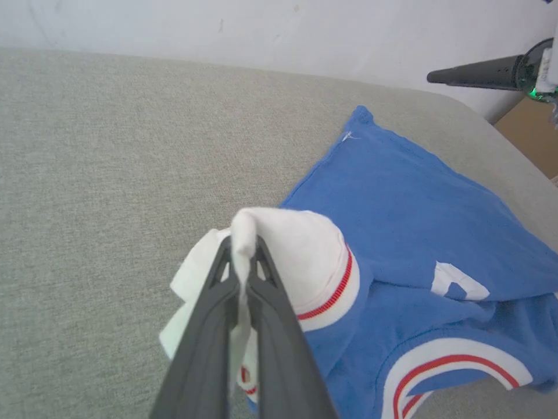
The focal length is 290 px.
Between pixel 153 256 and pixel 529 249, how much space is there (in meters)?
0.340

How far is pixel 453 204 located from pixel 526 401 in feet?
0.555

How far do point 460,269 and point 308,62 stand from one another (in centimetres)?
49.7

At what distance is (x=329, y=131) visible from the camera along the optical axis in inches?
12.52

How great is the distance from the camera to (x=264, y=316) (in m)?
0.068

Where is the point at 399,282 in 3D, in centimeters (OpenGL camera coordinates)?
(8.0, -4.9, -20.2)

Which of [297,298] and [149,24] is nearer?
[297,298]

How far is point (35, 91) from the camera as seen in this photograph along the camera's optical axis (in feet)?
0.716

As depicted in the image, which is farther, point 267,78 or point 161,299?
point 267,78

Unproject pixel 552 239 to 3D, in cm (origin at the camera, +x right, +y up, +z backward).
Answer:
(33.4, -3.7, -36.9)

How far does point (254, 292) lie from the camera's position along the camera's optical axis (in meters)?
0.074

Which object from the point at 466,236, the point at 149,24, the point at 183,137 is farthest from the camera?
the point at 149,24

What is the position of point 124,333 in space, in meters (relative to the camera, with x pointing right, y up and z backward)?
(-0.081, -0.065, -0.144)

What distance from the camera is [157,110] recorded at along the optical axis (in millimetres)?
250

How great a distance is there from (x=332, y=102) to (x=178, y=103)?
0.194 metres

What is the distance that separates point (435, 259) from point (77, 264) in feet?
0.813

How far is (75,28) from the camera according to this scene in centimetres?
37.1

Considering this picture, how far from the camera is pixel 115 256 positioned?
0.161m

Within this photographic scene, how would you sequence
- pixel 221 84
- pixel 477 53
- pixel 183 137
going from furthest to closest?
pixel 477 53, pixel 221 84, pixel 183 137

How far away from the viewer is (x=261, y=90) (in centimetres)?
32.7

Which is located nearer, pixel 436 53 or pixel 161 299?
pixel 161 299

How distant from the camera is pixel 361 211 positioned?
247 millimetres

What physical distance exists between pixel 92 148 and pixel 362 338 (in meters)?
0.226
